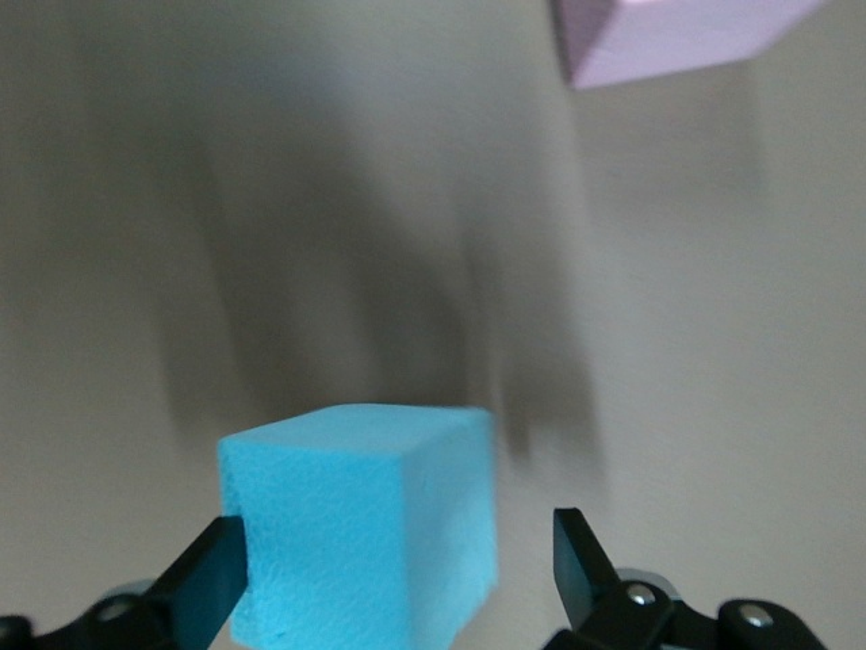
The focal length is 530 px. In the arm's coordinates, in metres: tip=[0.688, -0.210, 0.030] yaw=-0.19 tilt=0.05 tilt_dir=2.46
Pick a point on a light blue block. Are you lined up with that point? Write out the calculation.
Light blue block: pixel (361, 501)
Spot straight below the gripper: (401, 517)
Gap right in the picture: about -0.006 m
Gap up in the picture: about 0.019 m
Picture right, in the arm's axes = (cos(yaw), sin(yaw)) = (cos(-0.19), sin(-0.19)) = (0.982, -0.189)
Picture up, in the arm's axes = (-sin(yaw), cos(yaw)) = (0.189, 0.982)
Move = gap right * picture right + gap up * picture up = -0.006 * (0.982, -0.189) + 0.019 * (0.189, 0.982) = (-0.002, 0.020) m
New position = tip + move = (0.688, -0.210) + (-0.002, 0.020) = (0.686, -0.190) m
Length of the move = sqrt((-0.002)^2 + 0.020^2) = 0.02010 m
Lined up (within 0.02 m)? 0.02010 >= 0.02, so no
